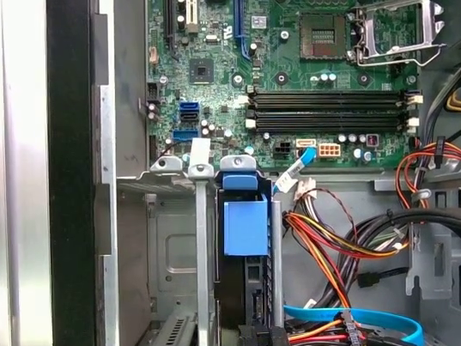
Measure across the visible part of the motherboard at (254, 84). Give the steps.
Actual size: about 24.3 cm
Edge pixels: (148, 84), (417, 84)
Size in pixels = 417 - 148 = 269 px
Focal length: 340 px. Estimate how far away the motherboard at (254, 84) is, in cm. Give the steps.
Distance = focal length * actual size / size in pixels = 340 * 24.3 / 269 = 30.7 cm
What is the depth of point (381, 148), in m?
0.307
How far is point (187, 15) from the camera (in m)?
0.288
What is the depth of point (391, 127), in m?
0.301
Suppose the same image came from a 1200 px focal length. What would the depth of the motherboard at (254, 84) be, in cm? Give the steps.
Distance = focal length * actual size / size in pixels = 1200 * 24.3 / 269 = 108.4 cm
